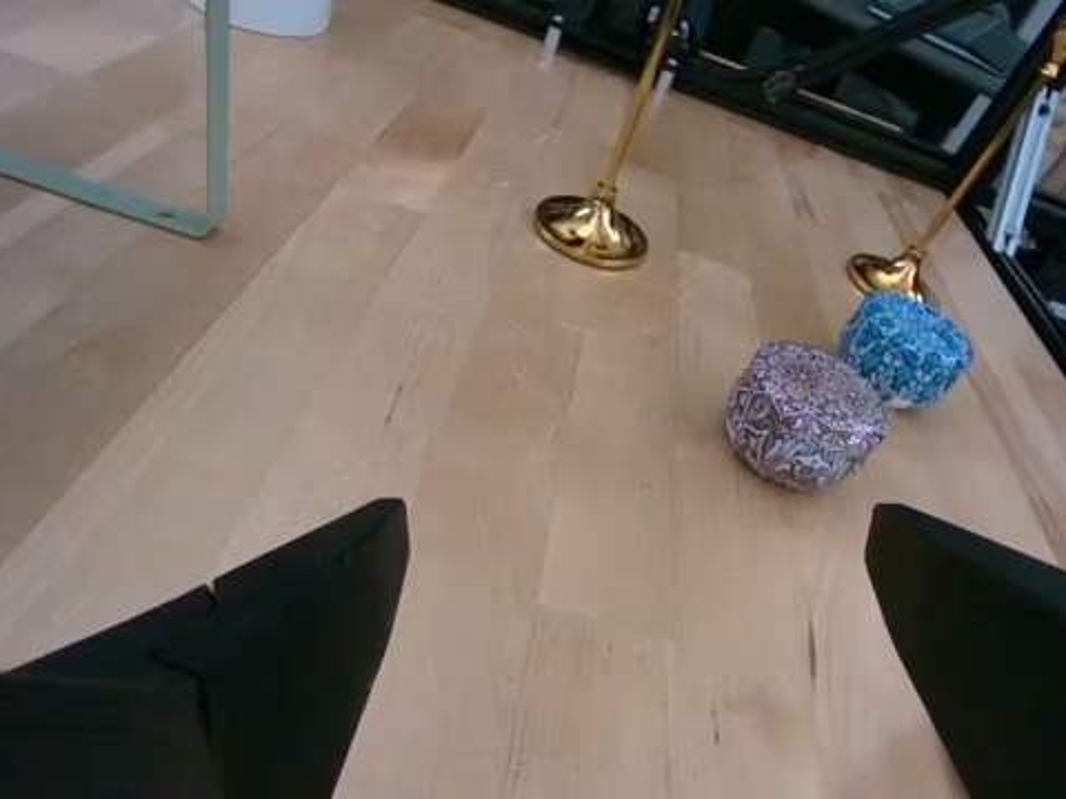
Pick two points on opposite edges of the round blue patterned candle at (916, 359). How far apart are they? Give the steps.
Real span ≈ 6.2 cm
Edges: (862, 306), (947, 390)
Apparent span = √((947 - 862)² + (390 - 306)²) = 120 px
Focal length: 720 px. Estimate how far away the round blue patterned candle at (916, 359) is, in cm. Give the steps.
Distance = focal length × real span / apparent span = 720 × 6.2 / 120 = 37.2 cm
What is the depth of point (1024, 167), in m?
0.639
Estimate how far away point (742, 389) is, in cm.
31.3
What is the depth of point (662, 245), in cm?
43.9
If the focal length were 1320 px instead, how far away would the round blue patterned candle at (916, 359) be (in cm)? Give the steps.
Distance = focal length × real span / apparent span = 1320 × 6.2 / 120 = 68.2 cm
